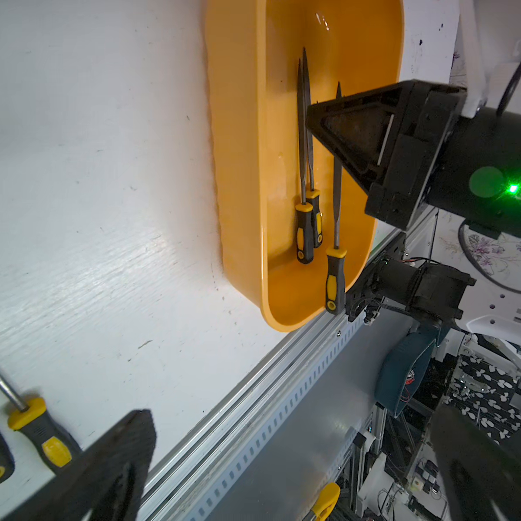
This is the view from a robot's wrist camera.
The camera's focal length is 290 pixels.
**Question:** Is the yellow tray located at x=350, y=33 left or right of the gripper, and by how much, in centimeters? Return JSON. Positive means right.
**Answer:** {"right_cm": 4.8}

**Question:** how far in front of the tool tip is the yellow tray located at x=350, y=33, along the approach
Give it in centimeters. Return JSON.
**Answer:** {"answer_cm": 24.4}

